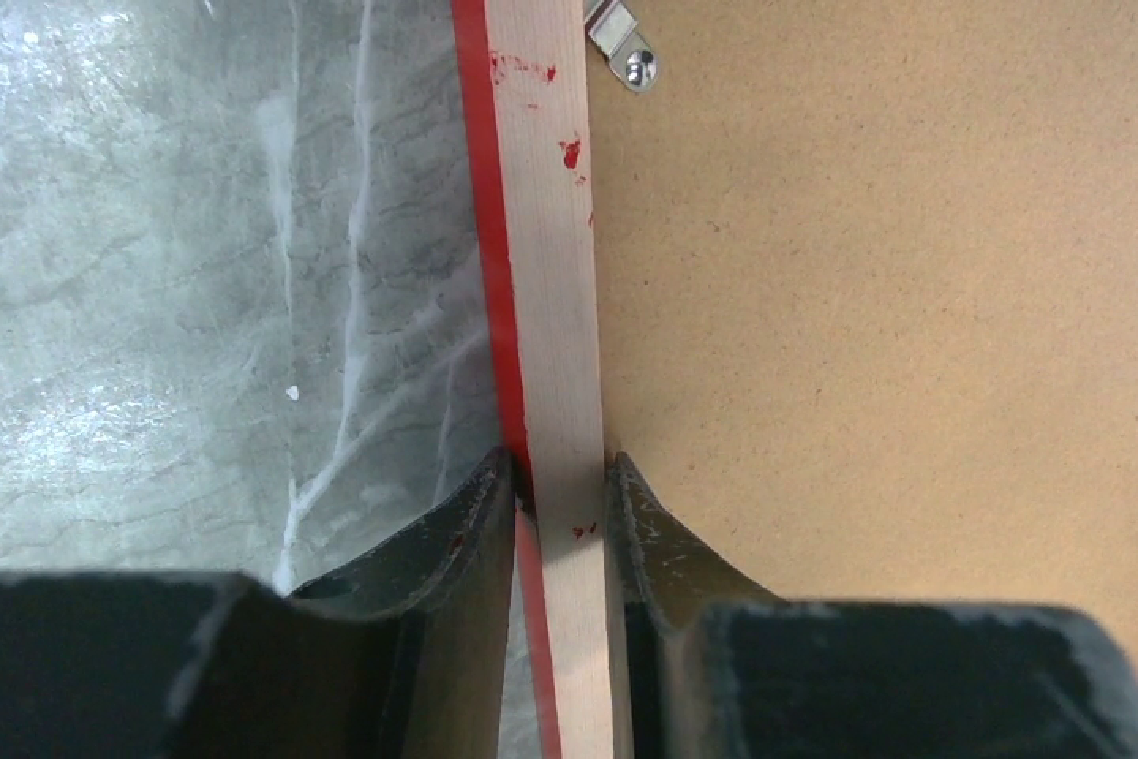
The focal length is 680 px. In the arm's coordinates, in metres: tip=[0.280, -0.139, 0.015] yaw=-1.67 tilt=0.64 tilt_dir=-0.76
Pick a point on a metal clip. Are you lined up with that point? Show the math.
Metal clip: pixel (637, 67)
Spot straight below the gripper: (564, 463)
Error right in the image ≈ 0.011 m
Error up in the image ≈ 0.079 m
Image right, in the arm's axes = (cos(yaw), sin(yaw)) = (cos(-1.67), sin(-1.67)) = (-0.099, -0.995)
Image up, in the arm's axes = (-sin(yaw), cos(yaw)) = (0.995, -0.099)
Move = error right * image right + error up * image up = 0.011 * (-0.099, -0.995) + 0.079 * (0.995, -0.099) = (0.078, -0.019) m
Target = tip + move = (0.280, -0.139) + (0.078, -0.019) = (0.358, -0.158) m
Distance to move = sqrt(0.078^2 + (-0.019)^2) = 0.080 m
Lined up (within 0.02 m)? 0.080 >= 0.02, so no
